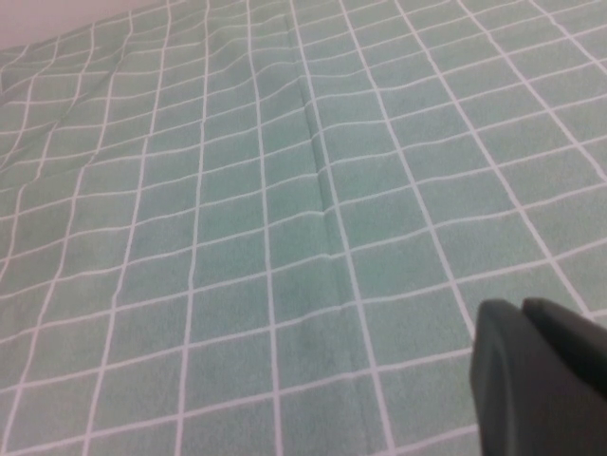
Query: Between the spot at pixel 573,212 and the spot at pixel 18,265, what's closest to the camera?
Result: It's the spot at pixel 573,212.
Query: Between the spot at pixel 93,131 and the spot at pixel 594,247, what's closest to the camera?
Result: It's the spot at pixel 594,247.
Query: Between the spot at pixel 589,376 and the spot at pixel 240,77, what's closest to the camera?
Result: It's the spot at pixel 589,376.
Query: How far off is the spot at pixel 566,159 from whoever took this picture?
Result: Somewhere near 13.1 inches.
